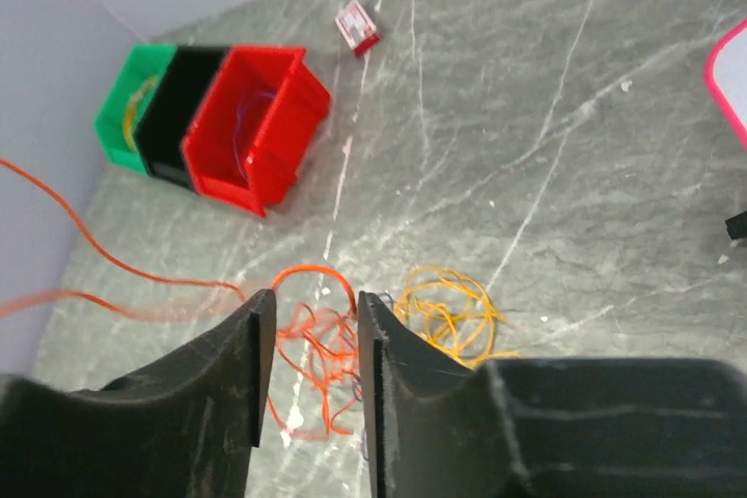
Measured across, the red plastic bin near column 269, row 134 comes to 13.4cm.
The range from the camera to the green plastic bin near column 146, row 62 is 68.3cm.
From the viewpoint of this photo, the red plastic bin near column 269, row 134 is 46.7cm away.
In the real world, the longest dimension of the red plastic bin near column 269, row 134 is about 18.8cm.
